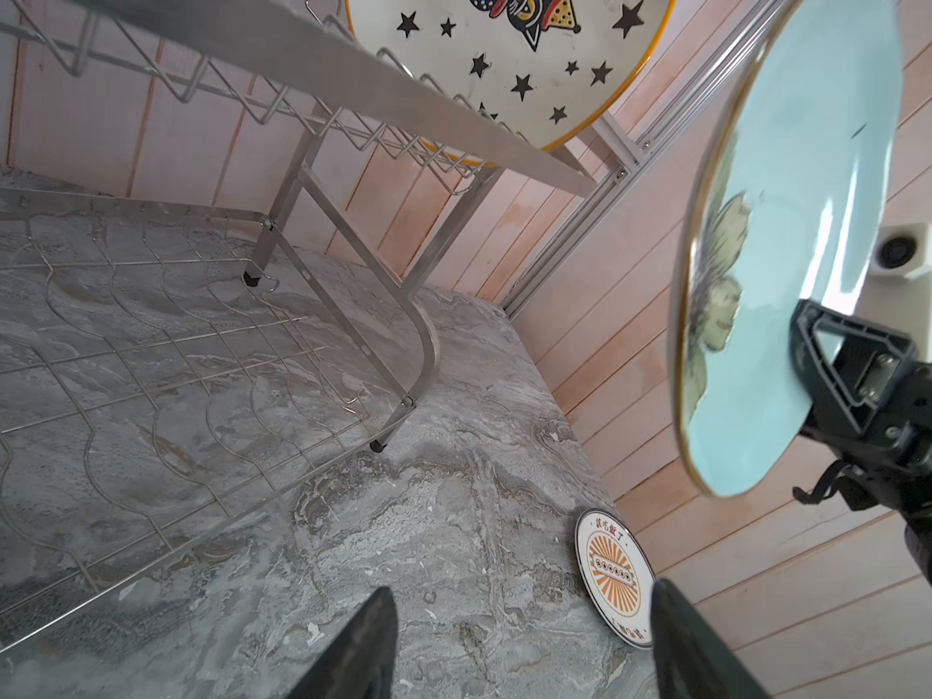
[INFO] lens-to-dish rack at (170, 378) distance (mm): 337
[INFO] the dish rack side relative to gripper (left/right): left
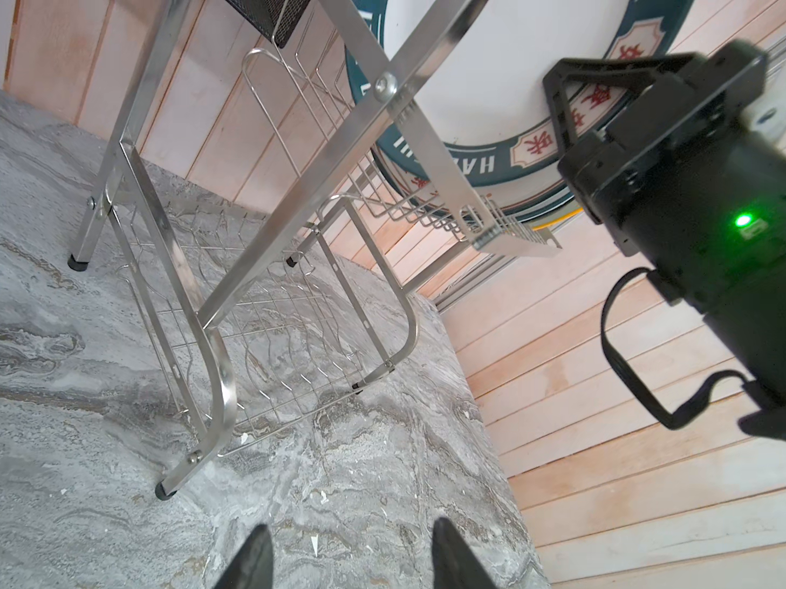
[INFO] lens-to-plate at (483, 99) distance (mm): 227
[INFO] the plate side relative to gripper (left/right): right
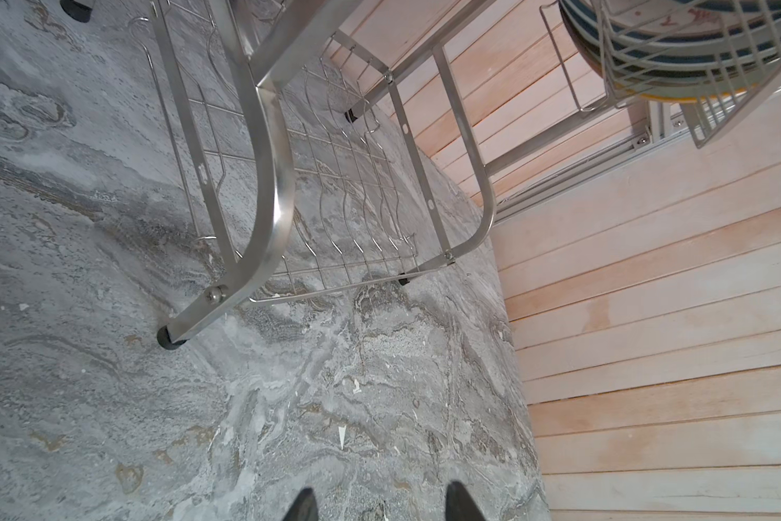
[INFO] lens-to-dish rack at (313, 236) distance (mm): 368
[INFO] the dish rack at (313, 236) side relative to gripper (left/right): left
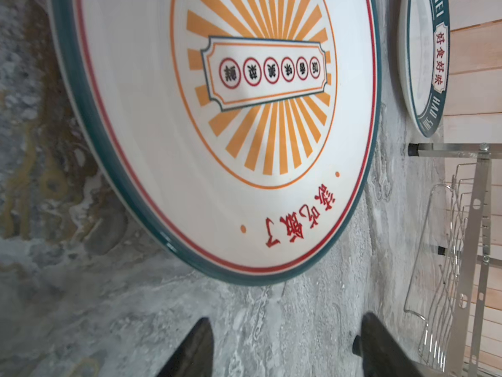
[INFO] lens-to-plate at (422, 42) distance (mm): 378
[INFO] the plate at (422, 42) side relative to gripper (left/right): right
